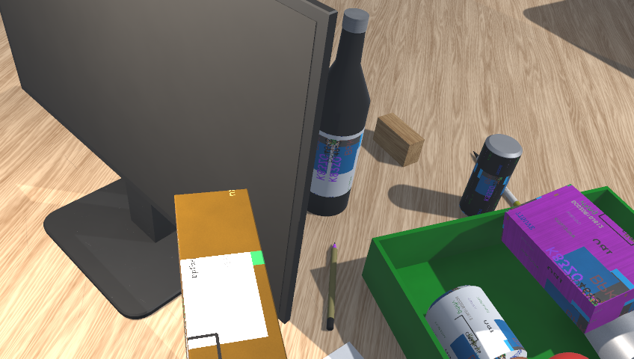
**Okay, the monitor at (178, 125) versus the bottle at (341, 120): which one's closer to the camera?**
the monitor

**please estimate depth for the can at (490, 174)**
771 mm

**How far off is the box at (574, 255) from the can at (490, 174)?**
172 mm

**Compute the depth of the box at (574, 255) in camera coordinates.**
640 mm

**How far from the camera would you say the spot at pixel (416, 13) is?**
1381 mm

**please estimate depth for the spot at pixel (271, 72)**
382 mm

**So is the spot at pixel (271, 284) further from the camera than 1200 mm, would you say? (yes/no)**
no

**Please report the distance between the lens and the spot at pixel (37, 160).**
815 mm

